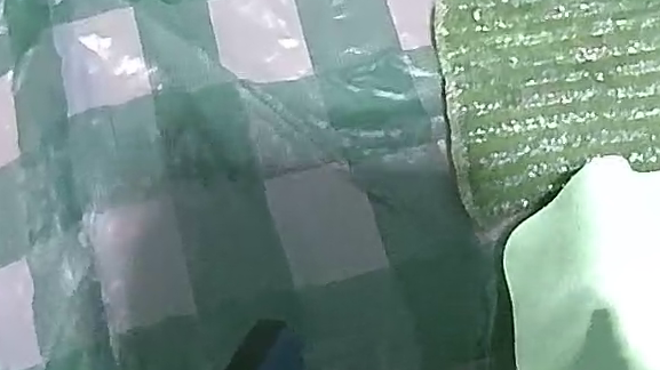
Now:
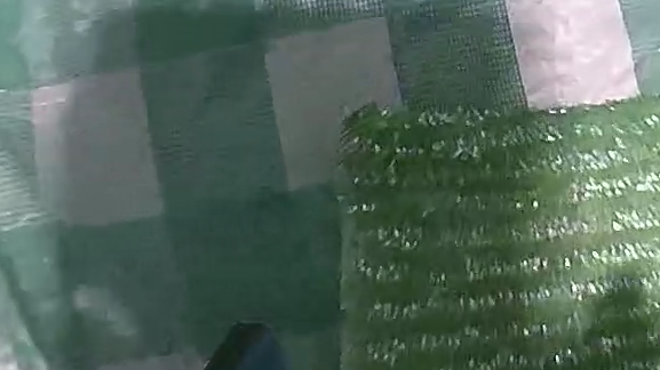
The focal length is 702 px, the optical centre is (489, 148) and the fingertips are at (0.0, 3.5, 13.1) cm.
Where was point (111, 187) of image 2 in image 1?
[272, 58]
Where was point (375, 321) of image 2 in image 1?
[473, 116]
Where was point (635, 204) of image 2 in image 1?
[642, 36]
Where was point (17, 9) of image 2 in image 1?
out of view
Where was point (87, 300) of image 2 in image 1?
[256, 131]
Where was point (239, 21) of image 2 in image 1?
out of view
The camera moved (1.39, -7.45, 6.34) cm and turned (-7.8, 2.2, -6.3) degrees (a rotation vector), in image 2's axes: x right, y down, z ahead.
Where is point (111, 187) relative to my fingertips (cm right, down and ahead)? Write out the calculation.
Match in image 1: (272, 58)
Lens distortion: noticeable, but triangulation still works here
Corrected for the turn = (272, 58) rotated by (7.8, -2.2, 6.3) degrees = (252, -69)
Shift in y = -69 − 187 = -256 px
Pixels from centre = -69 − 148 = -217 px
Depth = (focal length × move down − pixels from centre × move ahead) / shift = (702 × (-7.45) − (-217) × 6.34) / (-256) = (-5229.9 − (-1375.78)) / (-256) = -3854.12 / (-256) = 15.1 cm
Right of the camera ≈ -9.1 cm
Down from the camera ≈ 1.0 cm
From the fingertips = (right, down, depth) − fingertips = (-9.1, 1.0, 15.1) − (0.0, 3.5, 13.1) = (-9.1, -2.5, 2.0) cm
Would the fingertips close on that exact spot? no
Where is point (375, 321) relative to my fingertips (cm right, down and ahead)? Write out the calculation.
Match in image 1: (473, 116)
Lens distortion: small
Corrected for the turn = (473, 116) rotated by (7.8, -2.2, 6.3) degrees = (455, 16)
Shift in y = 16 − 321 = -305 px
Pixels from centre = 16 − 148 = -132 px
Depth = (focal length × move down − pixels from centre × move ahead) / shift = (702 × (-7.45) − (-132) × 6.34) / (-305) = (-5229.9 − (-836.88)) / (-305) = -4393.02 / (-305) = 14.4 cm
Right of the camera ≈ -2.4 cm
Down from the camera ≈ 3.7 cm
From the fingertips = (right, down, depth) − fingertips = (-2.4, 3.7, 14.4) − (0.0, 3.5, 13.1) = (-2.4, 0.2, 1.3) cm
Would the fingertips close on that exact spot? maybe
